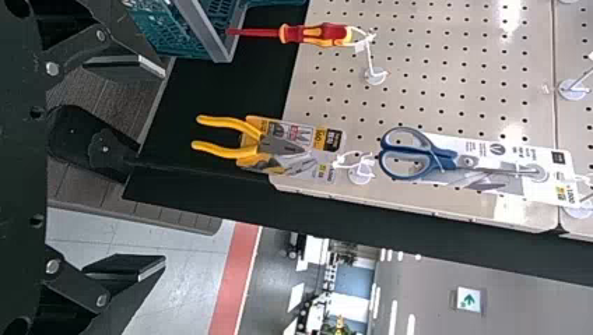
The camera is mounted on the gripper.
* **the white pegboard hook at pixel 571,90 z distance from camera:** 436 mm
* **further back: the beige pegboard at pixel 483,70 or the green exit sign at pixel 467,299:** the green exit sign
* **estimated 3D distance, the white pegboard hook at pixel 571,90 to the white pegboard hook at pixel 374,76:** 281 mm
